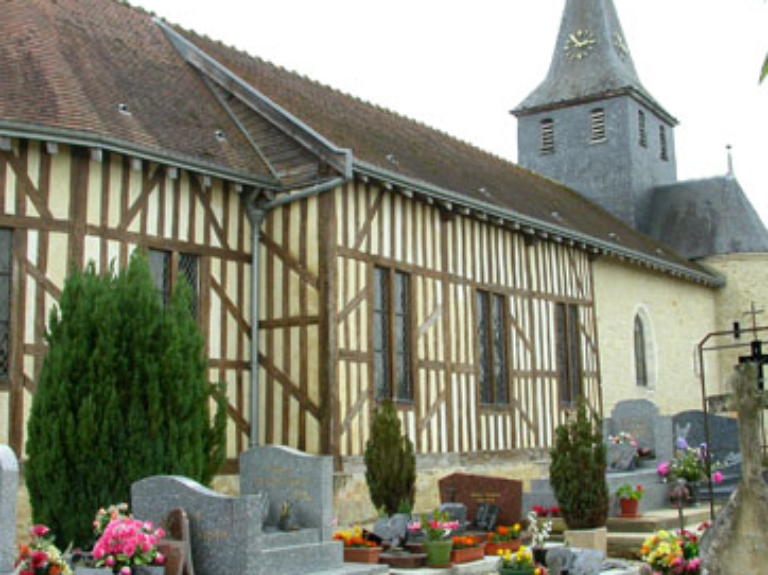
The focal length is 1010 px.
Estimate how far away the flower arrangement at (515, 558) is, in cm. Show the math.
Edges: (500, 558), (533, 558)
True size: about 31.6 cm
Size in the image = 533 - 500 = 33 px
Depth = focal length * true size / size in the image = 1010 * 31.6 / 33 = 967.2 cm
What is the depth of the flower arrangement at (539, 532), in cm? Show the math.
Edges: (536, 511), (536, 548)
True size: about 37.3 cm
Size in the image = 548 - 511 = 37 px
Depth = focal length * true size / size in the image = 1010 * 37.3 / 37 = 1018.2 cm
